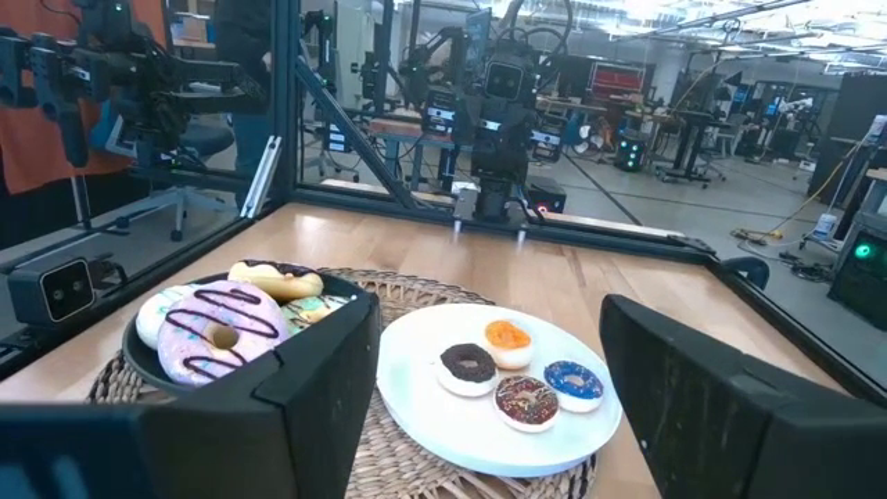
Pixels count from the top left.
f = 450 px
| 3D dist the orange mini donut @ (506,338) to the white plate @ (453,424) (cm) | 10.0 |
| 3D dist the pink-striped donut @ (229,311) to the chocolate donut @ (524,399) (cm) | 22.2 |
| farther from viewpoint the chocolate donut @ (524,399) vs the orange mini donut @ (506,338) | orange mini donut |
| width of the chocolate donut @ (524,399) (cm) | 4.7 |
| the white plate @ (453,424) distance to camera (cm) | 31.9 |
